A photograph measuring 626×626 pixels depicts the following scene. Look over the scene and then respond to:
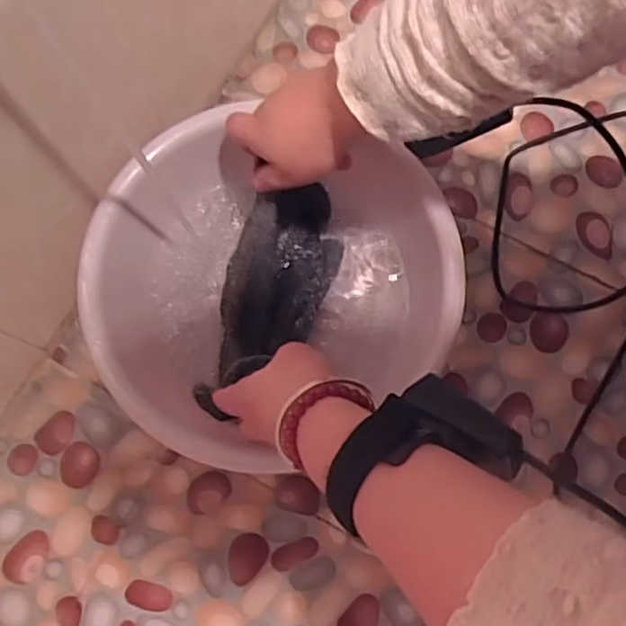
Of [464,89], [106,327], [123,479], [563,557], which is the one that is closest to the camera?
[563,557]

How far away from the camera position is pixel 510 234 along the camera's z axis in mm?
579

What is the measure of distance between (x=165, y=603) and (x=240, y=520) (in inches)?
3.46

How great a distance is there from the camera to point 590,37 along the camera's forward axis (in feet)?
0.896

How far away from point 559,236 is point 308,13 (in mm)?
335

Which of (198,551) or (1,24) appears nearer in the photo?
(1,24)

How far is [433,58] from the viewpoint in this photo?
31.4cm

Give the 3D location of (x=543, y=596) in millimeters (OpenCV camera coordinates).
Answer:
(78, 96, 212)

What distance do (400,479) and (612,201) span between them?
0.417 meters

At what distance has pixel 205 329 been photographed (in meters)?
0.540

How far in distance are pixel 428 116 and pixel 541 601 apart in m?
0.243

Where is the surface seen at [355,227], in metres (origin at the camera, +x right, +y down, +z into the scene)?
(0.039, -0.077, 0.565)

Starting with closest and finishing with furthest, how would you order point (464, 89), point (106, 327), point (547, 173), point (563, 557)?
point (563, 557) → point (464, 89) → point (106, 327) → point (547, 173)

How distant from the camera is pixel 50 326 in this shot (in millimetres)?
547

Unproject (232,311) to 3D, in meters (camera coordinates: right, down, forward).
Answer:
(-0.065, -0.001, 0.509)

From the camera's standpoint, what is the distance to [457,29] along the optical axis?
11.69 inches

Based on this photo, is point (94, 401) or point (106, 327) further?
point (94, 401)

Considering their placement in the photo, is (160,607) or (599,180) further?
(599,180)

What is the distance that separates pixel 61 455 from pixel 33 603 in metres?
0.119

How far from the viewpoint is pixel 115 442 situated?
546 mm

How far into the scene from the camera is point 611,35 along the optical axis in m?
0.270

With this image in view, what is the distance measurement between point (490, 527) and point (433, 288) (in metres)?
0.267

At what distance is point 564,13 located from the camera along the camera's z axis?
26.7 centimetres
